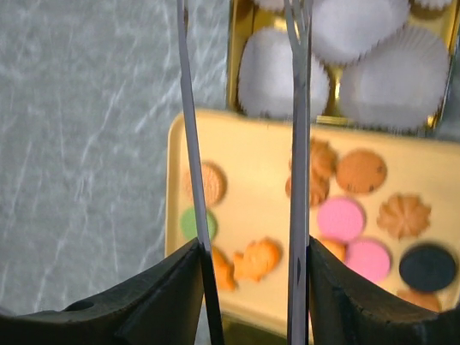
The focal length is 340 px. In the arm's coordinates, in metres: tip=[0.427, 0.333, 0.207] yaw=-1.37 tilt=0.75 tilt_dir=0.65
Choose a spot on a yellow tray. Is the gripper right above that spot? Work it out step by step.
Yellow tray: pixel (451, 179)
Spot straight below the gripper: (336, 184)
Gap right in the image: about 0.096 m
Gap up in the image: about 0.010 m
Image right, in the arm's axes = (cos(yaw), sin(yaw)) = (cos(-1.37), sin(-1.37)) = (0.199, -0.980)
Image up, in the arm's axes = (-sin(yaw), cos(yaw)) = (0.980, 0.199)
Move = gap right * image right + gap up * image up = 0.096 * (0.199, -0.980) + 0.010 * (0.980, 0.199) = (0.029, -0.092) m
Goal = tip + move = (0.427, 0.333) + (0.029, -0.092) = (0.456, 0.241) m
Length of the move = sqrt(0.029^2 + (-0.092)^2) = 0.096 m
Lined up (within 0.02 m)? 0.096 >= 0.02, so no
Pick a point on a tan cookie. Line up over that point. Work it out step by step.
Tan cookie: pixel (361, 171)
Spot straight below the gripper: (336, 184)
Gap right in the image: about 0.022 m
Gap up in the image: about 0.014 m
Image right, in the arm's axes = (cos(yaw), sin(yaw)) = (cos(-1.37), sin(-1.37)) = (0.199, -0.980)
Image up, in the arm's axes = (-sin(yaw), cos(yaw)) = (0.980, 0.199)
Move = gap right * image right + gap up * image up = 0.022 * (0.199, -0.980) + 0.014 * (0.980, 0.199) = (0.018, -0.019) m
Goal = tip + move = (0.427, 0.333) + (0.018, -0.019) = (0.445, 0.314) m
Length of the move = sqrt(0.018^2 + (-0.019)^2) = 0.026 m
Lined up before moving (within 0.02 m)? 0.026 >= 0.02, so no
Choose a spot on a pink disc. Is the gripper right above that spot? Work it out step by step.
Pink disc: pixel (341, 217)
Spot straight below the gripper: (336, 184)
Gap right in the image: about 0.006 m
Gap up in the image: about -0.031 m
Image right, in the arm's axes = (cos(yaw), sin(yaw)) = (cos(-1.37), sin(-1.37)) = (0.199, -0.980)
Image up, in the arm's axes = (-sin(yaw), cos(yaw)) = (0.980, 0.199)
Move = gap right * image right + gap up * image up = 0.006 * (0.199, -0.980) + (-0.031) * (0.980, 0.199) = (-0.029, -0.012) m
Goal = tip + move = (0.427, 0.333) + (-0.029, -0.012) = (0.398, 0.321) m
Length of the move = sqrt((-0.029)^2 + (-0.012)^2) = 0.031 m
Lined up (within 0.02 m)? 0.031 >= 0.02, so no
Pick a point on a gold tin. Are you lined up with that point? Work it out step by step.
Gold tin: pixel (247, 17)
Spot straight below the gripper: (336, 184)
Gap right in the image: about -0.080 m
Gap up in the image: about 0.146 m
Image right, in the arm's axes = (cos(yaw), sin(yaw)) = (cos(-1.37), sin(-1.37)) = (0.199, -0.980)
Image up, in the arm's axes = (-sin(yaw), cos(yaw)) = (0.980, 0.199)
Move = gap right * image right + gap up * image up = -0.080 * (0.199, -0.980) + 0.146 * (0.980, 0.199) = (0.127, 0.107) m
Goal = tip + move = (0.427, 0.333) + (0.127, 0.107) = (0.554, 0.440) m
Length of the move = sqrt(0.127^2 + 0.107^2) = 0.166 m
Lined up (within 0.02 m)? 0.166 >= 0.02, so no
